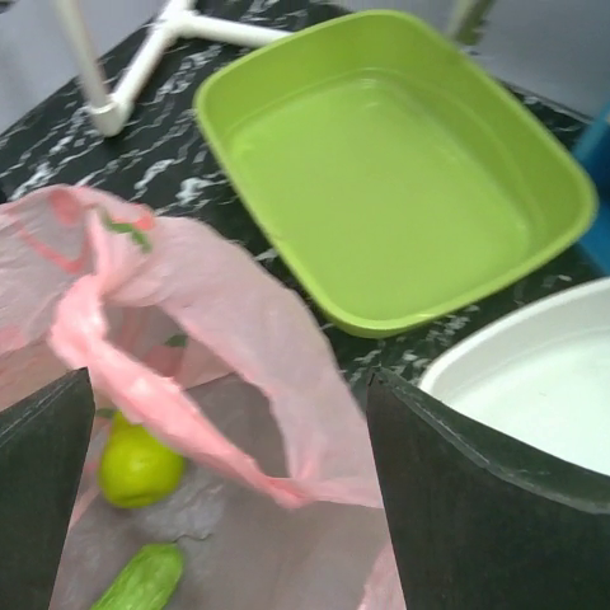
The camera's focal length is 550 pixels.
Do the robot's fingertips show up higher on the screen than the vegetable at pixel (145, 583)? yes
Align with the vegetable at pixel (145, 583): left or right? left
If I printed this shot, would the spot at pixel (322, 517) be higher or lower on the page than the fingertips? lower
